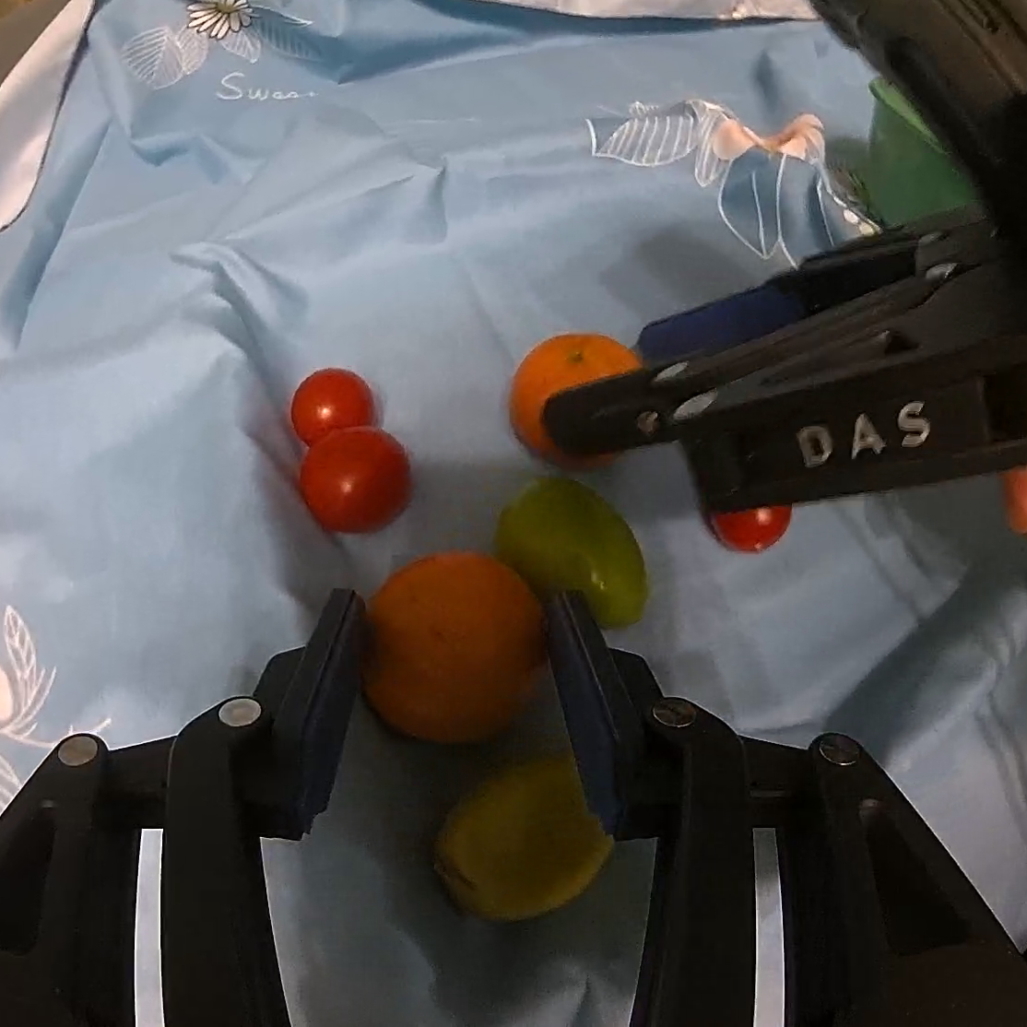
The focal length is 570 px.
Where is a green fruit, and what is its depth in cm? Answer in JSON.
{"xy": [560, 534], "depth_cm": 13.3}
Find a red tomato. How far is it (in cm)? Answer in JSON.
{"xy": [355, 471], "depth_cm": 15.5}
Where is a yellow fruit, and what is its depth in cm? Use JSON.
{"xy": [519, 850], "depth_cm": 8.9}
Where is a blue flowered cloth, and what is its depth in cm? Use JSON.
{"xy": [222, 188], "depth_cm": 29.0}
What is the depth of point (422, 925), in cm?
8.8
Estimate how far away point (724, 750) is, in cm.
6.6
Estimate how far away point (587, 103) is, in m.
0.334
